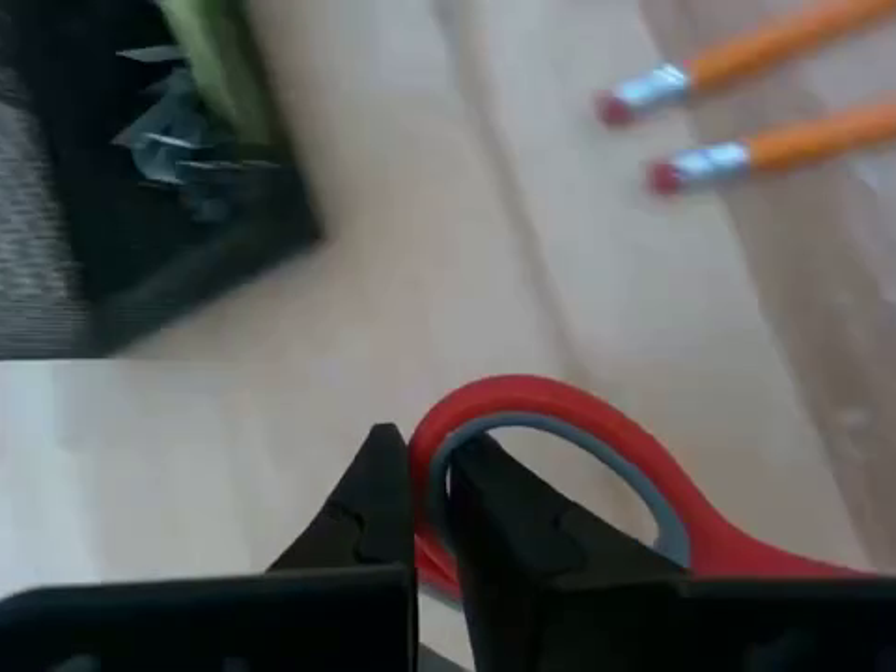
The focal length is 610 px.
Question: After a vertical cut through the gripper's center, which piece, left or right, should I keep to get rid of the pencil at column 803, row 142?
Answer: Left

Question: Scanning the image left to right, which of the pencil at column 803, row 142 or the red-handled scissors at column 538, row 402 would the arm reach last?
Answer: The pencil

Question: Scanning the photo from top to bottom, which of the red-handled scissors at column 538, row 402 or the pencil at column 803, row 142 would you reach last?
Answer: The red-handled scissors

